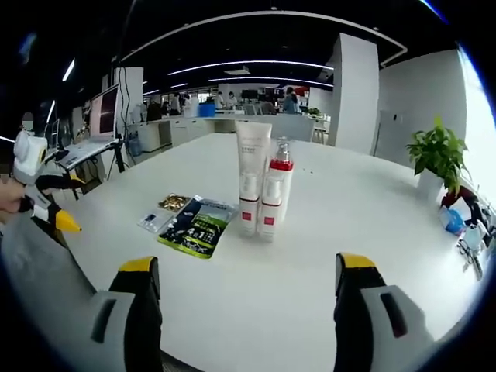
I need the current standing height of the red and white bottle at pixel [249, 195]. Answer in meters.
0.116

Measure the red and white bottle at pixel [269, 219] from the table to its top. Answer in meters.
0.114

